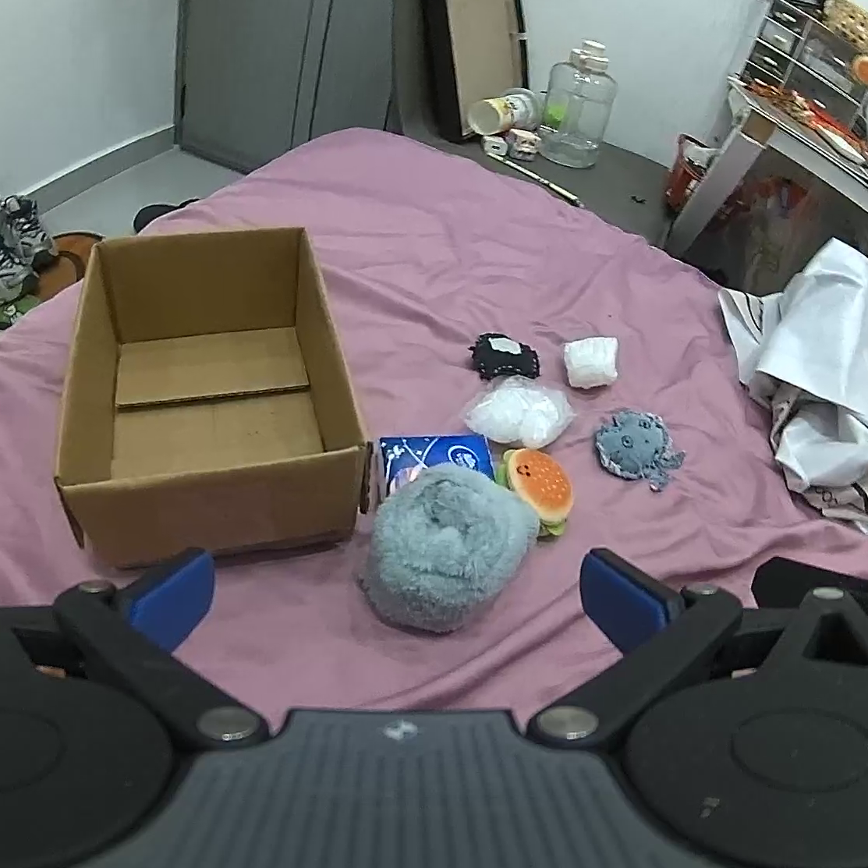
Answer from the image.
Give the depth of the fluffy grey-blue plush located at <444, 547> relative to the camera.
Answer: About 0.275 m
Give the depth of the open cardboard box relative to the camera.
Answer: About 0.378 m
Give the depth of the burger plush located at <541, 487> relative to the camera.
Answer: About 0.343 m
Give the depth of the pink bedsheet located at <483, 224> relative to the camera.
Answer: About 0.601 m
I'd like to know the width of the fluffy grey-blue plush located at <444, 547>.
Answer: About 0.075 m
